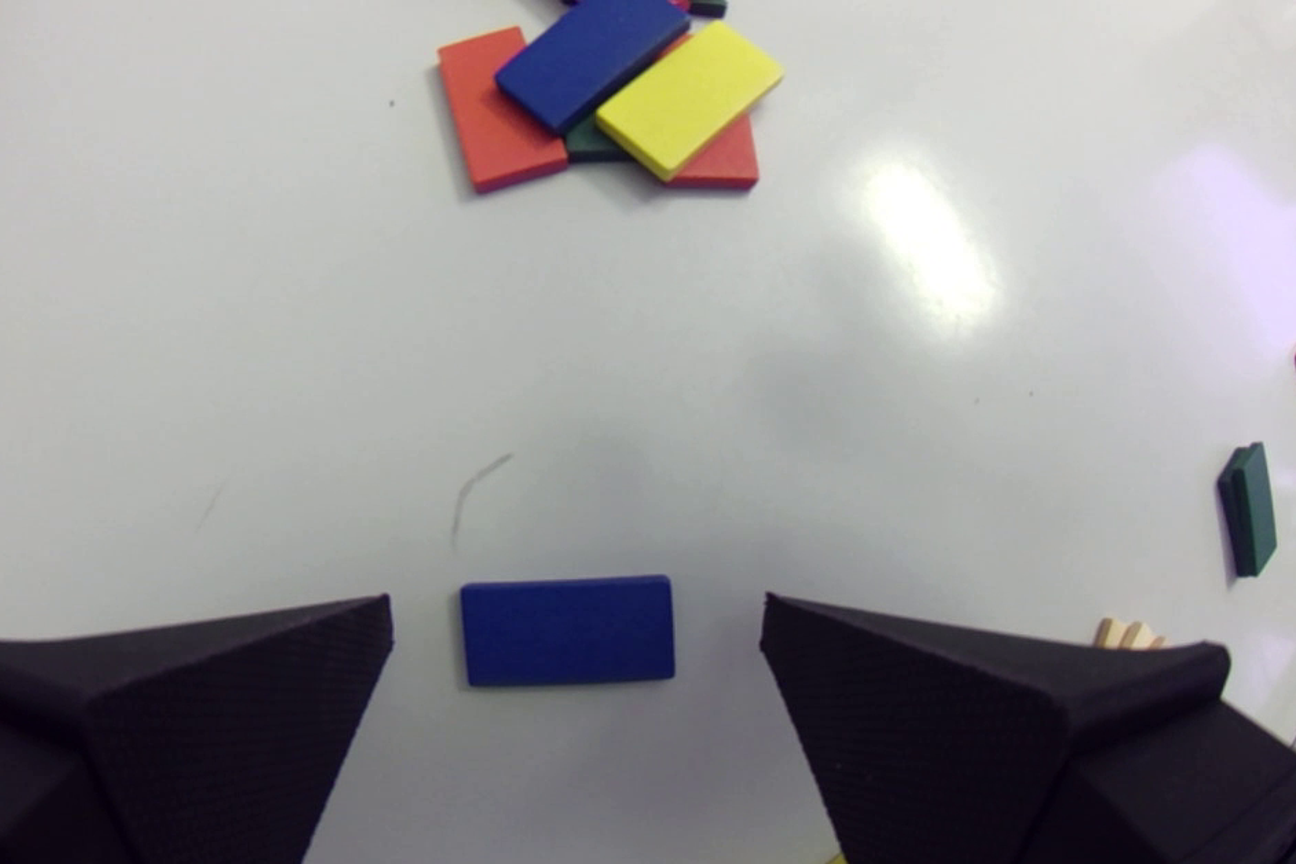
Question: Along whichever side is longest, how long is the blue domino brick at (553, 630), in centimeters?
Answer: 4.2 centimeters

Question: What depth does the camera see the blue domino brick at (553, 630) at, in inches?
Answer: 4.8 inches

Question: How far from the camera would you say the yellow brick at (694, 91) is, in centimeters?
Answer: 11.7 centimeters

